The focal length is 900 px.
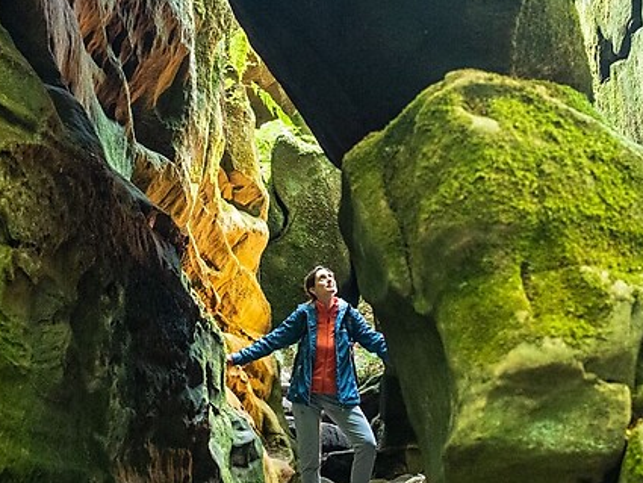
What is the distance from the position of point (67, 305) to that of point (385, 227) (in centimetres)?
216

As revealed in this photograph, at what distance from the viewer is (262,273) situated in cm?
2018

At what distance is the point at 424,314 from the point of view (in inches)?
214

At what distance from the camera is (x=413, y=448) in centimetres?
1326

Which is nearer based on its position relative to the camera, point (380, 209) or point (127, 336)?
point (380, 209)

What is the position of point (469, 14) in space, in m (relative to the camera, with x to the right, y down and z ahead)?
(1.20, -1.82, 7.07)

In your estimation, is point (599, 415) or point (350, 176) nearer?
point (599, 415)

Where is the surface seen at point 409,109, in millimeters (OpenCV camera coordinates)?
(617, -906, 6131)

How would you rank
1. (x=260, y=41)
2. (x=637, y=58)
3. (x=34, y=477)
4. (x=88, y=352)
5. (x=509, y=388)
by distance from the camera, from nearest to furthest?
(x=509, y=388)
(x=34, y=477)
(x=88, y=352)
(x=260, y=41)
(x=637, y=58)

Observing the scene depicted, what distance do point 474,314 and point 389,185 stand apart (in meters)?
1.33

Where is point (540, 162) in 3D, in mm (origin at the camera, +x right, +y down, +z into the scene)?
(1366, -488, 5438)

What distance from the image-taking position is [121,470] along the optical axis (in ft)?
22.1

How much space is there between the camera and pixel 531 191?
5.29m

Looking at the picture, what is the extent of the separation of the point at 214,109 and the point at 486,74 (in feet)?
29.4

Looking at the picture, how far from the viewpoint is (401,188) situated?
5.86 meters

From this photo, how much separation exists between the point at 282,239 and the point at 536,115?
1457 cm

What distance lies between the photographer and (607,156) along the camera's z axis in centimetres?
570

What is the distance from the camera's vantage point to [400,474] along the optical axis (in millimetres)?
13304

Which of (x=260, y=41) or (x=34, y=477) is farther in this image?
(x=260, y=41)

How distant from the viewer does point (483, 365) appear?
4774 mm

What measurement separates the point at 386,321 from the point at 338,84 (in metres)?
2.66

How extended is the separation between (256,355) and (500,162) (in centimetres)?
412

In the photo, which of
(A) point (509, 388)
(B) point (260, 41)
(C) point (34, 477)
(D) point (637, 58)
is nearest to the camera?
(A) point (509, 388)
